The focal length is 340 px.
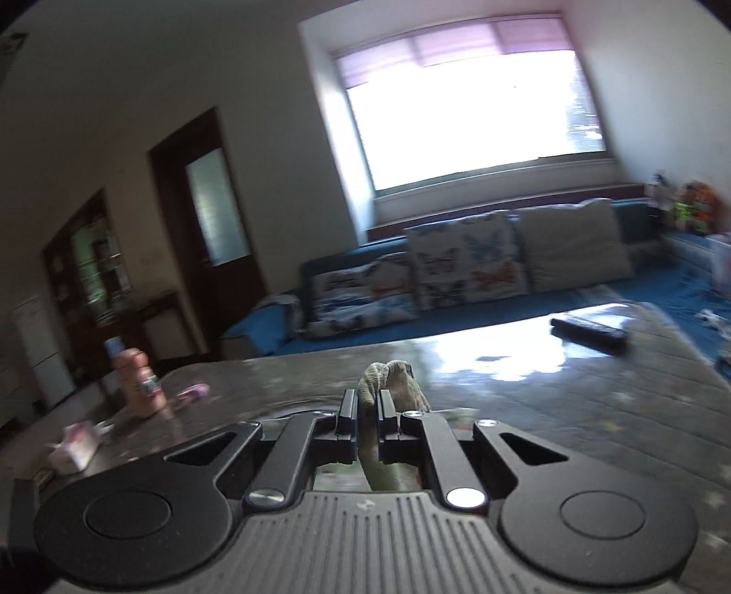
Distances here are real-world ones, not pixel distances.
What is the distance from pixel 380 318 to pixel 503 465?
65.56 inches

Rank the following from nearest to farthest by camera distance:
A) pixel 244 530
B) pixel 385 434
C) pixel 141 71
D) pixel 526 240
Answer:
pixel 244 530, pixel 385 434, pixel 526 240, pixel 141 71

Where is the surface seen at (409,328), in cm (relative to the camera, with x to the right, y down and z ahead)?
(21.0, 5.3, 162.7)

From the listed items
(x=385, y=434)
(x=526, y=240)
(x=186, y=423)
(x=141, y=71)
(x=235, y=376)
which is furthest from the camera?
(x=141, y=71)

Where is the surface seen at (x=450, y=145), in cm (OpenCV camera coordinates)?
(68.0, -137.0, 240.7)

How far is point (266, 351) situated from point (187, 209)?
6.138ft

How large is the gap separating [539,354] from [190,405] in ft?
2.190

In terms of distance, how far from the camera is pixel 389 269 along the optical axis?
1.894 metres

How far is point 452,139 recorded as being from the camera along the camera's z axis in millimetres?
2384

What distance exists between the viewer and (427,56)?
6.962ft

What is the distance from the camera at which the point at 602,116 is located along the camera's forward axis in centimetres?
189.0

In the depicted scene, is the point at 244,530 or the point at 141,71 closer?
the point at 244,530

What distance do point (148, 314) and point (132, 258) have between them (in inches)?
25.63

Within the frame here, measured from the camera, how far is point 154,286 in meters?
2.700

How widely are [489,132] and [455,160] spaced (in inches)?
14.79

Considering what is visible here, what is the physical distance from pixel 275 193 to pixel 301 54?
3.355ft

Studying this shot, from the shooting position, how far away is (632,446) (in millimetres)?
245

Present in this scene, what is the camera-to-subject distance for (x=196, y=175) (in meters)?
2.556

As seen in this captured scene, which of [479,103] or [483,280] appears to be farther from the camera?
[479,103]

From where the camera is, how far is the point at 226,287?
277.6cm

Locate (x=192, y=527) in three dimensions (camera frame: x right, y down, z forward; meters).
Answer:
(-0.029, 0.035, 0.044)

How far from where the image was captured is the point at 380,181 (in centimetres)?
265.3

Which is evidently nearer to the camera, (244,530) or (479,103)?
(244,530)
